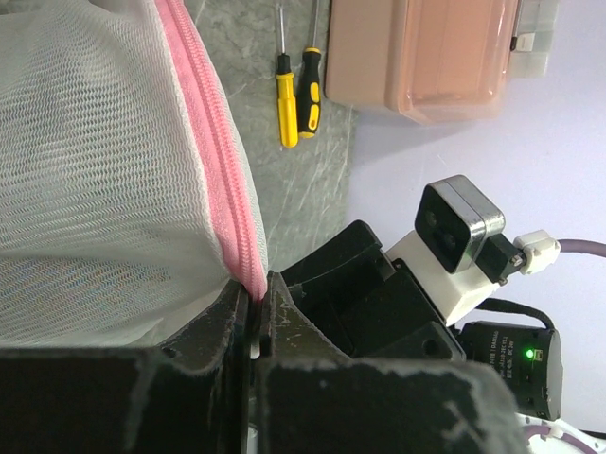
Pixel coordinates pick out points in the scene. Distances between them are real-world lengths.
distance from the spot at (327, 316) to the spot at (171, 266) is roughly 13.7 centimetres
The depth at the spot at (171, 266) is 13.2 centimetres.
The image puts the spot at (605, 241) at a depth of 61.1 centimetres.
